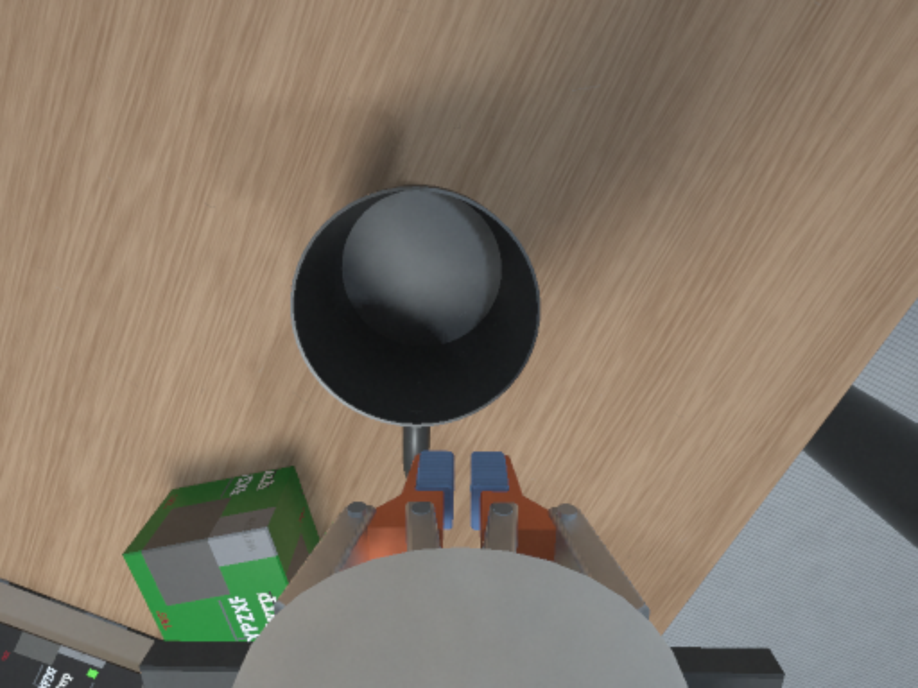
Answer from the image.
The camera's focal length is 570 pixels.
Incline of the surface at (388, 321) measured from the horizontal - 0 deg
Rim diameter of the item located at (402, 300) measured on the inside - 7.8 centimeters
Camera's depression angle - 70 deg
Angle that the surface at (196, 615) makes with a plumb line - 90 deg
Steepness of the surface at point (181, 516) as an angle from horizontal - 90 deg
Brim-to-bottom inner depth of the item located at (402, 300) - 6.5 centimeters
